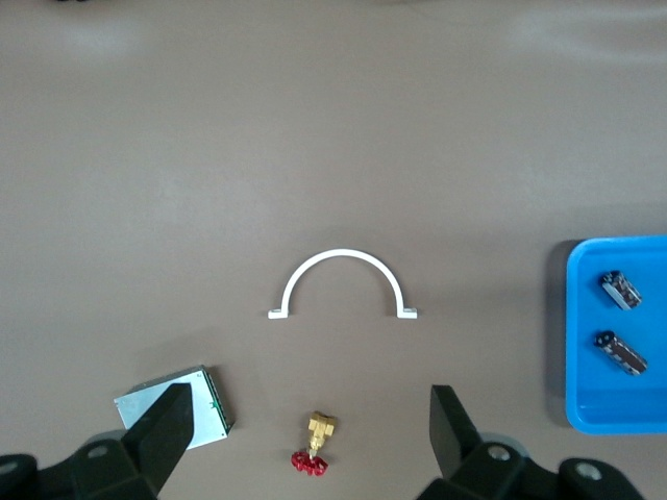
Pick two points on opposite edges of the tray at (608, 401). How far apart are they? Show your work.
Actual size ≈ 26.3 cm
Edge pixels: (616, 238), (616, 433)
Apparent size = 433 − 238 = 195 px
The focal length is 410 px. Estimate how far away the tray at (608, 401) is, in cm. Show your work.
Distance from the camera = focal length × actual size ÷ apparent size = 410 × 26.3 ÷ 195 = 55.3 cm
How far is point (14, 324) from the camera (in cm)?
57.2
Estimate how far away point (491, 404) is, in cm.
56.7
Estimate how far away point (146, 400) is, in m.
0.541
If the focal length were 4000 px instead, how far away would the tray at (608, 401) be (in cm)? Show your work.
Distance from the camera = focal length × actual size ÷ apparent size = 4000 × 26.3 ÷ 195 = 539.5 cm
